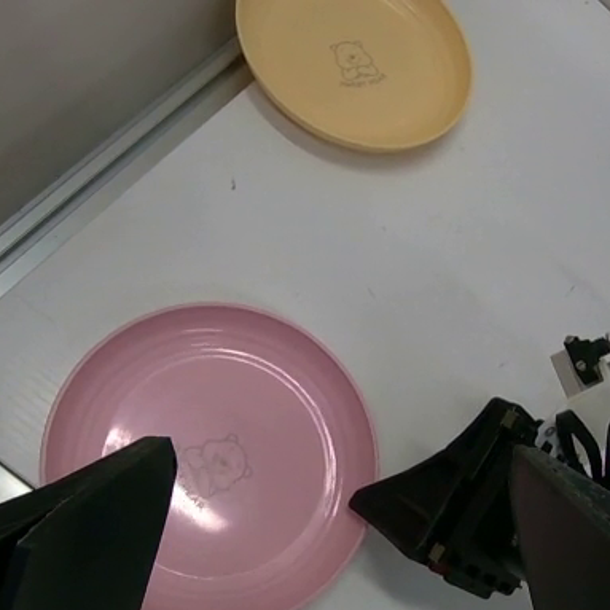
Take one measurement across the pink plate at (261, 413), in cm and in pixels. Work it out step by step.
True span ≈ 20.2 cm
Edges: (125, 327), (313, 596)
Span in pixels = sqrt((313 - 125)^2 + (596 - 327)^2) = 328 px
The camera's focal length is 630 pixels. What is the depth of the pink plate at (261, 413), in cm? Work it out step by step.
Distance from the camera = focal length * true span / span in pixels = 630 * 20.2 / 328 = 38.8 cm
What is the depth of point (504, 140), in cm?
55.0
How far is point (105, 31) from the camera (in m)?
0.399
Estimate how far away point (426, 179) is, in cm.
50.9
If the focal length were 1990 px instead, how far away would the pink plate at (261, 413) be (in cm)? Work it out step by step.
Distance from the camera = focal length * true span / span in pixels = 1990 * 20.2 / 328 = 122.6 cm
